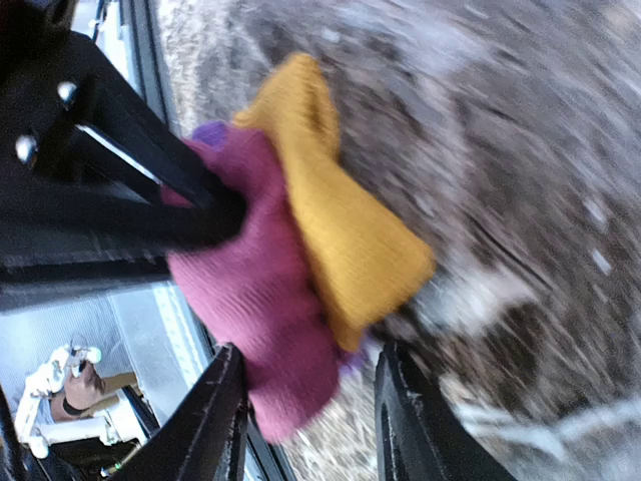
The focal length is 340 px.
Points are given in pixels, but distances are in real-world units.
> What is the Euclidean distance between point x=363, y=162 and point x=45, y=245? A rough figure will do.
approximately 7 centimeters
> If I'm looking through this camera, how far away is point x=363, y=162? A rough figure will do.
approximately 8 centimeters
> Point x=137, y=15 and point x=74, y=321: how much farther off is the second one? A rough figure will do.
approximately 76 centimeters
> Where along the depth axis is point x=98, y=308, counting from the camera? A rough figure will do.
approximately 99 centimeters
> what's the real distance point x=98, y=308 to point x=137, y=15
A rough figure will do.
approximately 107 centimeters
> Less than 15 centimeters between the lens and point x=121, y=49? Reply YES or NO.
NO
